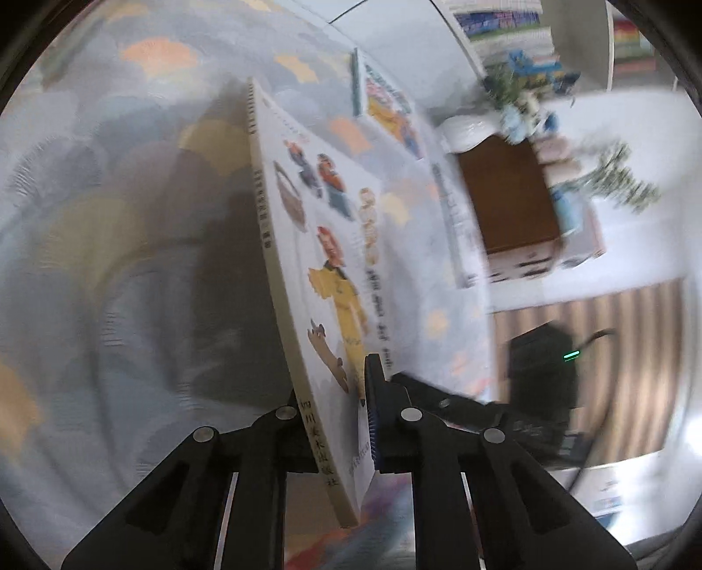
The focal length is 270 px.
true distance pixel (x=494, y=413) to pixel (x=453, y=412):
2.7 cm
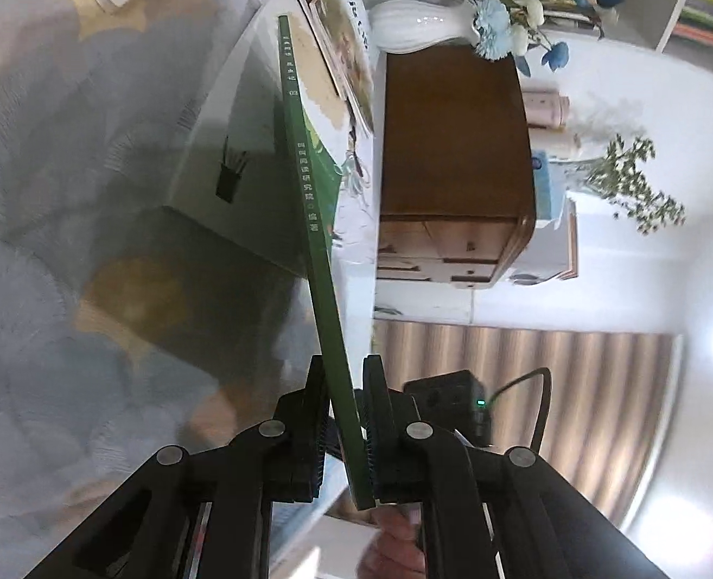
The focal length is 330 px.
true distance pixel (x=341, y=476) to pixel (x=548, y=58):
72.3 cm
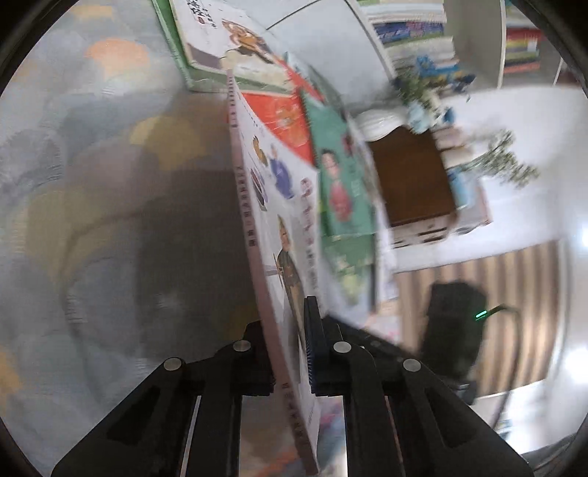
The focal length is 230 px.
true distance pixel (x=240, y=290) to pixel (x=336, y=332):
7.8 cm
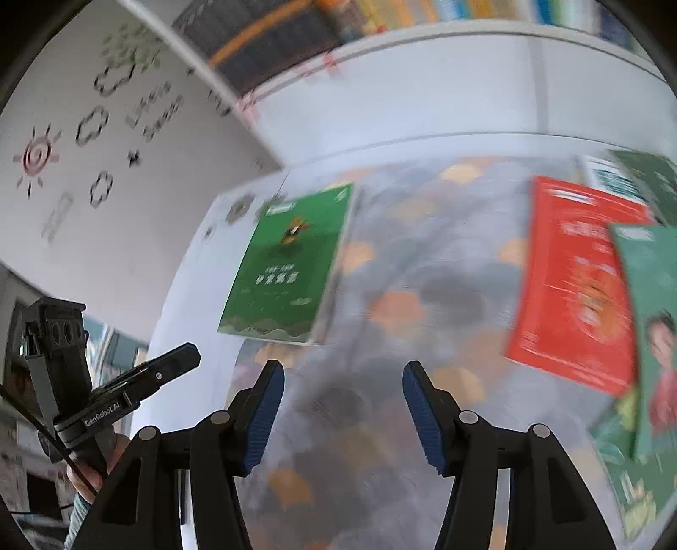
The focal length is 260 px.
true distance pixel (x=367, y=500) to pixel (x=465, y=263):
23.2 cm
